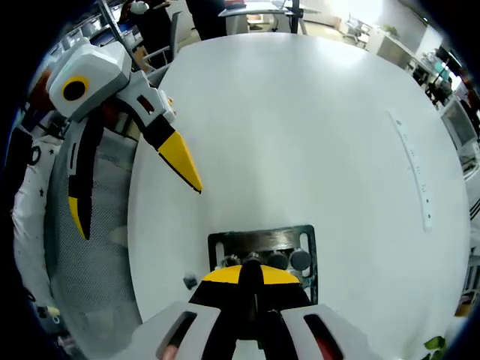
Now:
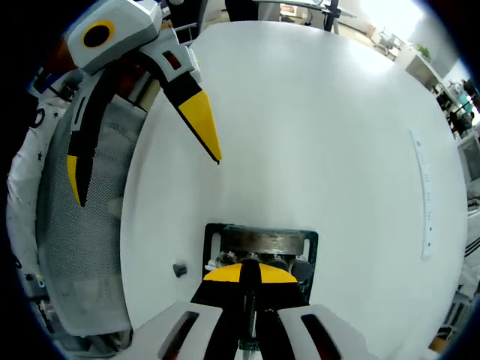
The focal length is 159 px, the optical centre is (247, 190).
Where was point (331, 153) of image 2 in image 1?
[311, 150]
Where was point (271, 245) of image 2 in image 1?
[269, 243]
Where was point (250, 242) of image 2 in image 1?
[250, 242]
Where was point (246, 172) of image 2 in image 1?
[236, 183]
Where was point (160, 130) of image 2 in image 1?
[152, 158]
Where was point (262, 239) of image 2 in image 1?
[260, 238]
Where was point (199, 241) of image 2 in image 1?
[203, 253]
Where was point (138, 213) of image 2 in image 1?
[143, 237]
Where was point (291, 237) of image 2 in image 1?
[286, 232]
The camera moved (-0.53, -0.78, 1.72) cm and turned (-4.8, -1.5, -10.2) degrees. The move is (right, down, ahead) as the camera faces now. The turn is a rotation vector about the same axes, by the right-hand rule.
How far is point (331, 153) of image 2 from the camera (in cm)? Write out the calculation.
Same point in image 1: (311, 150)
Lens distortion: too large to triangulate
Depth ≈ 20.3 cm
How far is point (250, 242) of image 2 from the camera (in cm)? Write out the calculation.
Same point in image 1: (250, 242)
Lens distortion: small
Without the rotation = (250, 242) rotated by (4.8, 1.5, 10.2) degrees = (246, 228)
Parallax in y = 228 - 242 = -14 px
Pixels from centre = 228 - 190 = 38 px
Depth = (focal length · move down - pixels from centre · move ahead) / parallax = (159 · (-0.78) - 38 · 1.72) / (-14) = (-124.02 - 65.36) / (-14) = -189.38 / (-14) = 13.5 cm
